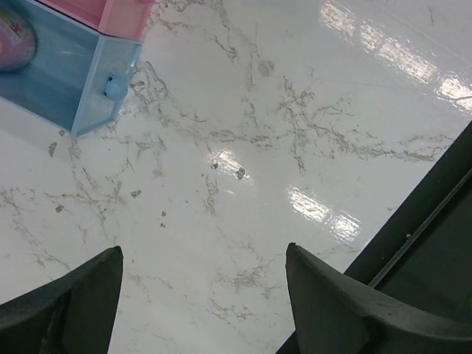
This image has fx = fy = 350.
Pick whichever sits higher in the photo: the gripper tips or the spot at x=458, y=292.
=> the gripper tips
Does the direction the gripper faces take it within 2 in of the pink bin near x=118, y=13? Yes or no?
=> no
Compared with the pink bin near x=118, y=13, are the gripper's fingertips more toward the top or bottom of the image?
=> bottom
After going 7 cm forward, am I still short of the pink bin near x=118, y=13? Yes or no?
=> yes
